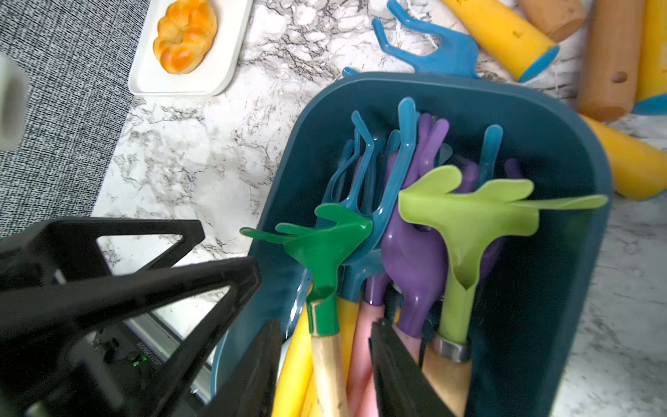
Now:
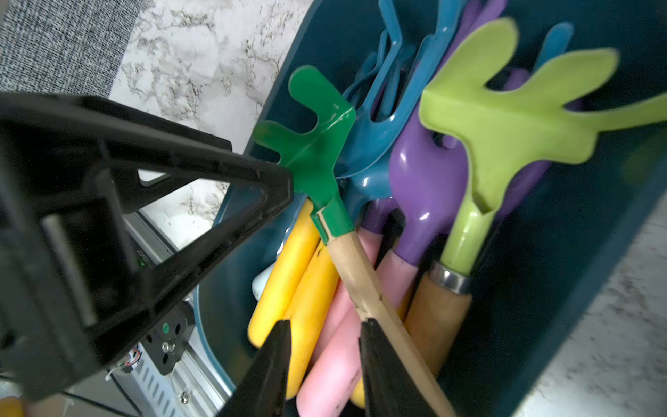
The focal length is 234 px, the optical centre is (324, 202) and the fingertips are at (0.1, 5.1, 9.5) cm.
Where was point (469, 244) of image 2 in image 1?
[459, 315]
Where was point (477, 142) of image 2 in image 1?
[449, 226]
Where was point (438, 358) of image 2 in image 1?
out of view
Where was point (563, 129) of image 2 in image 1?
[513, 211]
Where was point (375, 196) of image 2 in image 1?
[372, 273]
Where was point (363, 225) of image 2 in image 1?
[365, 298]
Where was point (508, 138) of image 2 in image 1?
[473, 221]
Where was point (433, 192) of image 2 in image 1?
[421, 270]
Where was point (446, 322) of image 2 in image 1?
[454, 392]
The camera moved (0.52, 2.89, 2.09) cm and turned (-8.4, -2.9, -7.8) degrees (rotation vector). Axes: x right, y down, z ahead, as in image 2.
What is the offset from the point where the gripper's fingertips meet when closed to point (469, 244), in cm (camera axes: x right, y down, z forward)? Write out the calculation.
Match in image 1: (459, 315)
Lens distortion: small, but non-square pixels can throw off triangulation
Estimated depth ≈ 10.4 cm
Right of the camera ≈ 6.5 cm
Down from the camera ≈ 1.7 cm
From the fingertips = (right, down, depth) − fingertips = (6.5, 1.7, 10.4) − (0.1, 5.1, 9.5) = (6.4, -3.4, 0.9) cm
Between the fingers? no
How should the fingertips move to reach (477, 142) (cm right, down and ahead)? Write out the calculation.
Match in image 1: (449, 226)
Lens distortion: small, but non-square pixels can throw off triangulation
Estimated depth ≈ 10.0 cm
Right of the camera ≈ 6.6 cm
Down from the camera ≈ -2.4 cm
From the fingertips = (right, down, depth) − fingertips = (6.6, -2.4, 10.0) − (0.1, 5.1, 9.5) = (6.5, -7.5, 0.5) cm
Between the fingers? no
